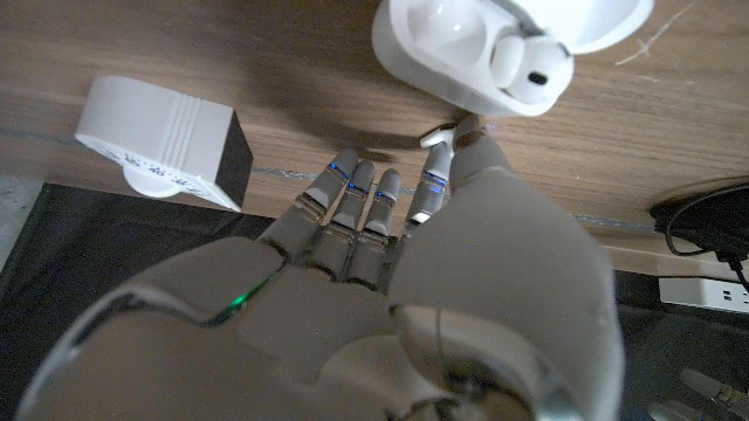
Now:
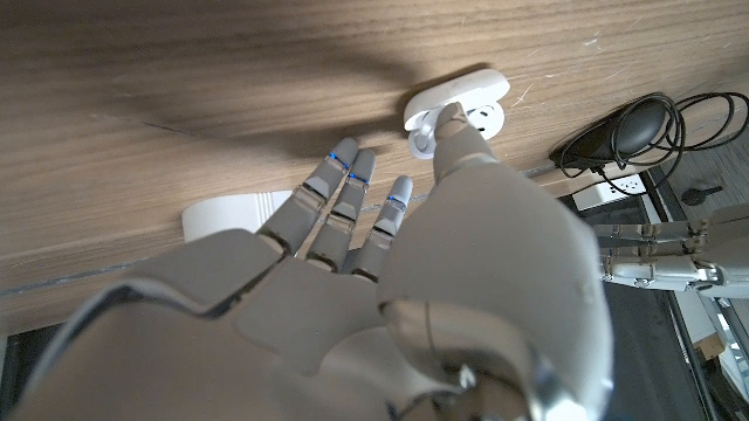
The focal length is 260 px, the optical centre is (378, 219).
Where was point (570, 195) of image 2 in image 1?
[655, 278]
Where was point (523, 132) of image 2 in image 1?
[626, 144]
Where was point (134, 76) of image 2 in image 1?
out of view
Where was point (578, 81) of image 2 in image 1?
out of view
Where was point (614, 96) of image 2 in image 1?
out of view
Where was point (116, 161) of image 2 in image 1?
out of view
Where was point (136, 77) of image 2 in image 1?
out of view
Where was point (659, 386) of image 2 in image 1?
out of view
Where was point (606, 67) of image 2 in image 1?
out of view
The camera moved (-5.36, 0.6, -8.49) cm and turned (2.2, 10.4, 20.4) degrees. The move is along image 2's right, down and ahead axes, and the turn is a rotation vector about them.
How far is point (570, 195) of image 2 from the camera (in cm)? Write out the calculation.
Same point in image 1: (655, 278)
Lens distortion: small
With the camera's turn undone = (655, 278) rotated by (-2.2, -10.4, -20.4) degrees = (575, 201)
Parallax in y = 201 − 195 = 6 px, too small to triangulate
Depth by eye ≈ 71.0 cm
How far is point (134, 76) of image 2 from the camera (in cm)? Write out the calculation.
Same point in image 1: out of view, so can't triangulate
Depth by eye ≈ 9.9 cm
